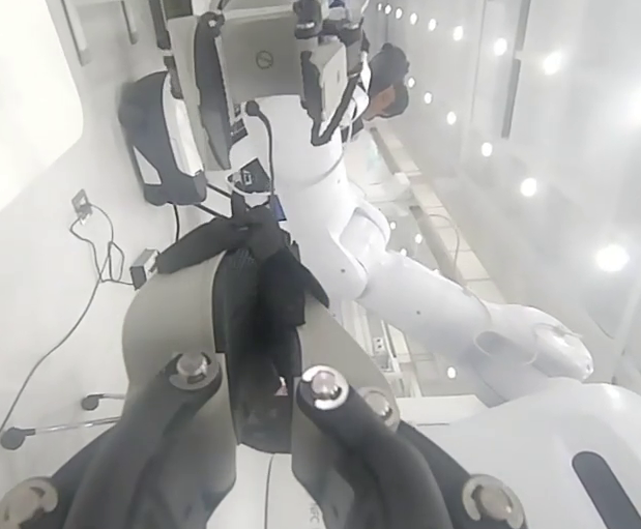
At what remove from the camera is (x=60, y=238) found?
1683 mm

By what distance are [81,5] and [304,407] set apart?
8.073ft

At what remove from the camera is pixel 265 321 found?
0.428 feet

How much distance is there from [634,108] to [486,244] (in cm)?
222.5

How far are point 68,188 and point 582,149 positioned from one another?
5.03 m

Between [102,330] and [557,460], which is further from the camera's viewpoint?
[102,330]

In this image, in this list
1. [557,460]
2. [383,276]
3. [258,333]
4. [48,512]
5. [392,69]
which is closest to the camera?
[48,512]

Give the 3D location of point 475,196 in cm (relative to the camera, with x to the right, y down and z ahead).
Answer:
(206.3, -92.7, 663.6)

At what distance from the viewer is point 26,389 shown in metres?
1.42

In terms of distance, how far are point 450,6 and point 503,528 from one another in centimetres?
768.5

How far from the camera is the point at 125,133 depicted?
234.6 centimetres

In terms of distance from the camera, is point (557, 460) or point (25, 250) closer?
point (557, 460)

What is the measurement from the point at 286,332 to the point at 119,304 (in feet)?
7.41

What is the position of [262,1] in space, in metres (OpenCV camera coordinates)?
(-0.033, -0.141, 0.247)

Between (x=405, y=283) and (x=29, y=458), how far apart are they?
148.4 centimetres

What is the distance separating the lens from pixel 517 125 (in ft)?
19.39

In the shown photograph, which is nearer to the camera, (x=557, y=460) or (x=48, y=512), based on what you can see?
(x=48, y=512)

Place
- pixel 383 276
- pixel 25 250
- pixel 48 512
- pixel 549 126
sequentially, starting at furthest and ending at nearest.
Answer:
pixel 549 126 → pixel 25 250 → pixel 383 276 → pixel 48 512

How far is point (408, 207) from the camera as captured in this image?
665.7 centimetres

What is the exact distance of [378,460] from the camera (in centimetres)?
8.0

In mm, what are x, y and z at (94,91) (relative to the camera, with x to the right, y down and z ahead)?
(-1067, -804, 2052)

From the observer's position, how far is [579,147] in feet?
16.90

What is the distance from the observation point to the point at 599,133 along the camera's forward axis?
16.173ft
